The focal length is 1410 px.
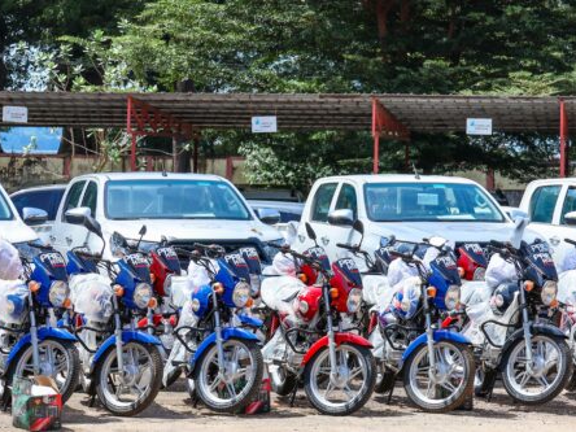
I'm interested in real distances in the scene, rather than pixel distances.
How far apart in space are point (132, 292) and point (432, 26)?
21.8m

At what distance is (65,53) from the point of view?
118 ft

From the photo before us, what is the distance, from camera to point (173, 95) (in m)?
22.1

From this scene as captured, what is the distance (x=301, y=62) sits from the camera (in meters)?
30.9

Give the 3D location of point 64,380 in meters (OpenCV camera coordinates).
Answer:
(-1.47, 1.08, 9.37)

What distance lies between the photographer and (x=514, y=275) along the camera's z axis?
10.1 metres

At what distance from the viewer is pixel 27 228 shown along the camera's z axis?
43.8 ft

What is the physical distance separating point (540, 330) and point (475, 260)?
1.12 meters

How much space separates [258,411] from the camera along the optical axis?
9.70 metres

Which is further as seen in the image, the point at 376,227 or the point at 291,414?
the point at 376,227

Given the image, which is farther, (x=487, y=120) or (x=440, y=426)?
(x=487, y=120)

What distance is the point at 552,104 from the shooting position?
71.6 feet

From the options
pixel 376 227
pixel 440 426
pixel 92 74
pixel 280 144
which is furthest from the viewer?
pixel 92 74

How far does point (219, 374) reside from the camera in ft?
31.0

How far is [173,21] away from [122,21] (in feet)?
9.57

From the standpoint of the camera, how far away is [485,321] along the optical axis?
10119mm

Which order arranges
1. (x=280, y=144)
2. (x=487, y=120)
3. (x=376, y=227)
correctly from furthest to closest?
(x=280, y=144), (x=487, y=120), (x=376, y=227)

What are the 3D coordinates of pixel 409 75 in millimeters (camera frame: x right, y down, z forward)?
(2480, -2866, 28850)

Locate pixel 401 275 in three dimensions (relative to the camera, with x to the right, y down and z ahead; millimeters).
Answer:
(825, 434, 10258)

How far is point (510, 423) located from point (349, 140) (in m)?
21.0

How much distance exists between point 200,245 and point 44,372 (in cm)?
149

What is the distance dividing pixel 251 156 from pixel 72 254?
2394cm

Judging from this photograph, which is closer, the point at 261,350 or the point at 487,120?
the point at 261,350
